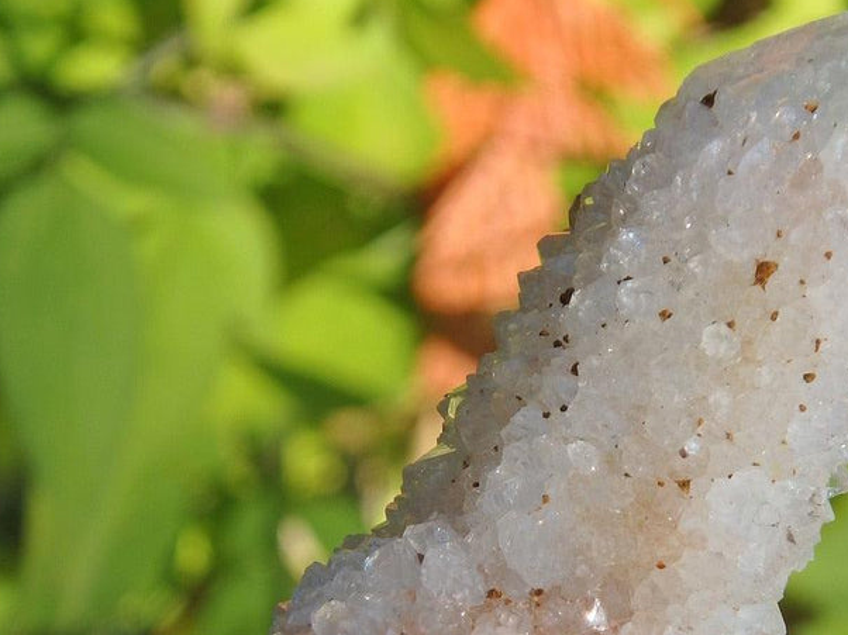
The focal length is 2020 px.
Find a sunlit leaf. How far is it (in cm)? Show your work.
Location: (110, 378)
Opposite edges: (80, 628), (137, 196)
Apparent size = sqrt((137 - 80)^2 + (628 - 196)^2) = 436 px
True size ≈ 4.6 cm
Distance = focal length * true size / apparent size = 2020 * 4.6 / 436 = 21.3 cm
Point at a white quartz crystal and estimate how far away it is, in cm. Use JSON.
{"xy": [565, 569], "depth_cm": 13.9}
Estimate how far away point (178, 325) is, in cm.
22.0
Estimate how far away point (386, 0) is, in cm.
23.9
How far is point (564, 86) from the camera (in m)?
0.258
